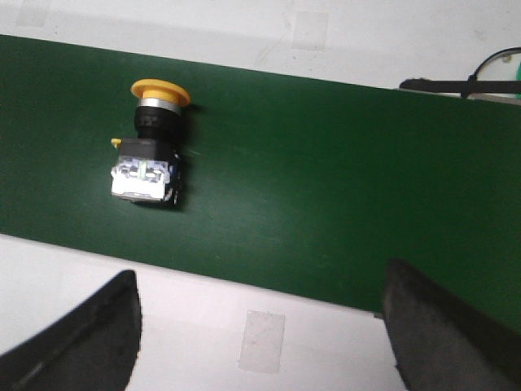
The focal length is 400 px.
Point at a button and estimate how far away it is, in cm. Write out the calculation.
Pixel: (151, 142)
Edges: (142, 201), (155, 79)
Span in pixels = sqrt((155 - 142)^2 + (201 - 79)^2) = 123 px
Physical span ≈ 7.7 cm
Distance = focal length * physical span / span in pixels = 400 * 7.7 / 123 = 25.0 cm
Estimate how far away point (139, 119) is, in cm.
25.8
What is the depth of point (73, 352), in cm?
7.6
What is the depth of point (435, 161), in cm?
26.5
